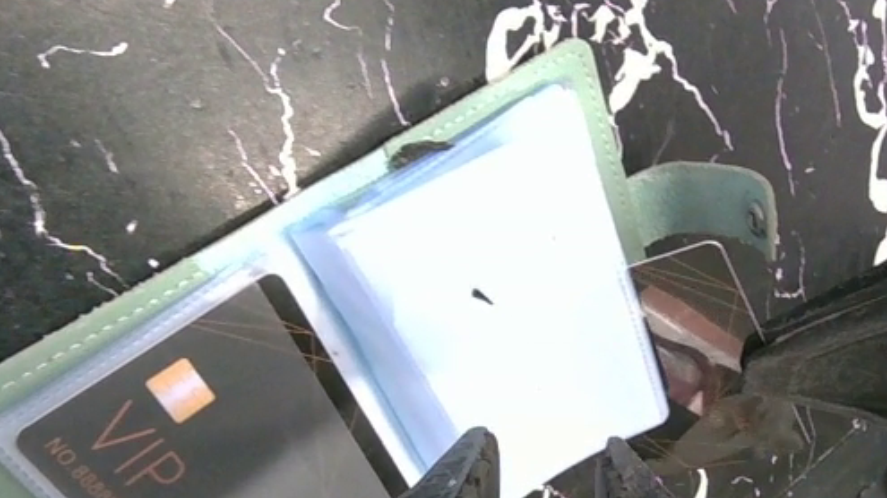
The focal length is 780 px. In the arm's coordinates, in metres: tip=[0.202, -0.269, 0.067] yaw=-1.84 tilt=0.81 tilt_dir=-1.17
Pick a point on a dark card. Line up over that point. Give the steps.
Dark card: pixel (214, 454)
Going straight down, the gripper lands at: (439, 375)
Offset right in the picture ≈ -0.050 m
Offset up in the picture ≈ -0.004 m
Picture right, in the arm's axes = (cos(yaw), sin(yaw)) = (cos(-1.84), sin(-1.84)) = (-0.266, -0.964)
Picture up, in the arm's axes = (-sin(yaw), cos(yaw)) = (0.964, -0.266)
Move = offset right × picture right + offset up × picture up = -0.050 × (-0.266, -0.964) + (-0.004) × (0.964, -0.266) = (0.009, 0.049) m
New position = tip + move = (0.202, -0.269) + (0.009, 0.049) = (0.211, -0.220) m
Length of the move = √(0.009² + 0.049²) = 0.050 m
Lined up to begin with (within 0.02 m)? 0.050 ≥ 0.02, so no
